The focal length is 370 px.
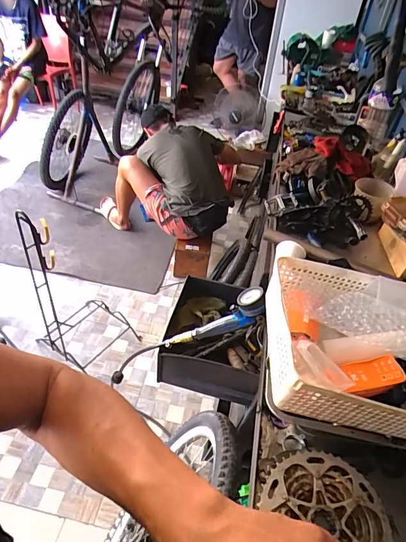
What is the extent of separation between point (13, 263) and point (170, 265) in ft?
2.763

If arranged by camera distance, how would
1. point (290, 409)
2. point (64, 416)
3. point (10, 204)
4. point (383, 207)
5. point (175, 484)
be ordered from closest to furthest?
point (175, 484) → point (64, 416) → point (290, 409) → point (383, 207) → point (10, 204)

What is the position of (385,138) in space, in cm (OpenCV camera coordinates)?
(70.0, -50.9, 141.1)

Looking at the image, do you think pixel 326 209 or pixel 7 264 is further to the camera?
pixel 7 264

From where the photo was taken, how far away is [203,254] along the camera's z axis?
1952 mm

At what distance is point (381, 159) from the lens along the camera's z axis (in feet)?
4.274

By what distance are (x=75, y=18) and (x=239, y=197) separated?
141.5 cm

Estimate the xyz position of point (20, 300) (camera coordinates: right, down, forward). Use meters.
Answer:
(-1.010, 0.161, 2.036)

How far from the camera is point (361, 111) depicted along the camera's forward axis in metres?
1.428

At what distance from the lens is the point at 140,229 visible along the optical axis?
7.784 feet

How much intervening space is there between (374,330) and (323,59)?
2.254 m

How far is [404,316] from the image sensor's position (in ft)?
1.787

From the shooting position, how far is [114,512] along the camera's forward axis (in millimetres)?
1225

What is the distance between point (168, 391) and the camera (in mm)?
1597

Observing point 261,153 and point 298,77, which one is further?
point 261,153

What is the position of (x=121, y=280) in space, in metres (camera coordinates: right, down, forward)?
(-0.449, 0.051, 2.041)

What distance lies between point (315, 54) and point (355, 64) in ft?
0.878

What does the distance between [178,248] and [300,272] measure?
1.391 metres

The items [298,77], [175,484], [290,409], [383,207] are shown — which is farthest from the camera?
[298,77]

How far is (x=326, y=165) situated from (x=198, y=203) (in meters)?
0.709

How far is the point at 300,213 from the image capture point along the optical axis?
106.0 centimetres

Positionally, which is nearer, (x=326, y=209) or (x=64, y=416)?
(x=64, y=416)

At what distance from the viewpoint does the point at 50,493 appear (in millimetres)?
1265
